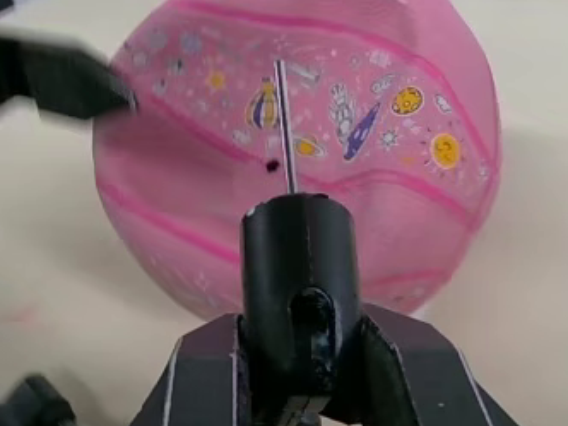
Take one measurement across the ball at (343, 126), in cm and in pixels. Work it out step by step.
Physical span: about 17.0 cm
Edge pixels: (95, 133), (499, 123)
Apparent span = sqrt((499 - 95)^2 + (133 - 123)^2) = 404 px
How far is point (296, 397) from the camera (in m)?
0.09
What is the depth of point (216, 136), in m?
0.29
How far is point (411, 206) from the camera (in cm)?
22.3
